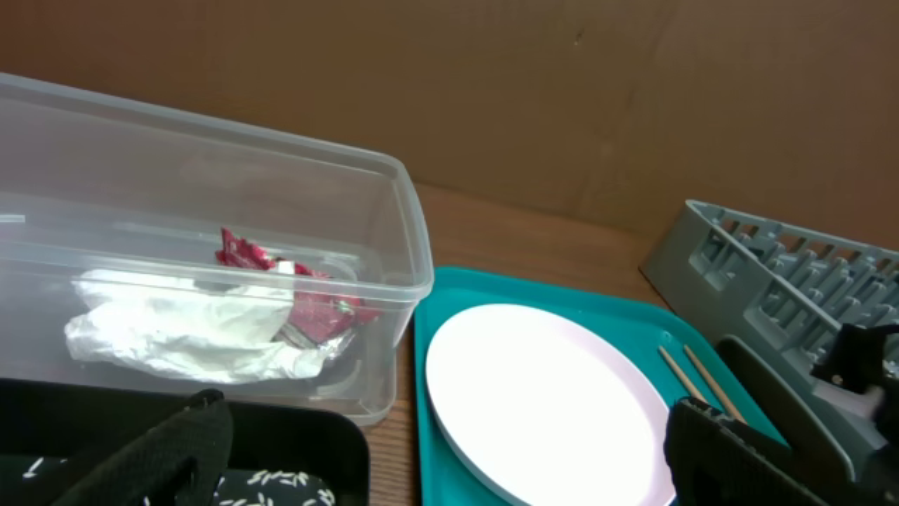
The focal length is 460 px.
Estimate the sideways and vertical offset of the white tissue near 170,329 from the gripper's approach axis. Move 15.2 centimeters to the left and 7.3 centimeters down.
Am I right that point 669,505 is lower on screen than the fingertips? Yes.
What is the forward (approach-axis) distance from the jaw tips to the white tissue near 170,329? Estimated 13.2 centimeters.
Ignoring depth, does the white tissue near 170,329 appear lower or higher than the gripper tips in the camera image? The white tissue near 170,329 is higher in the camera image.
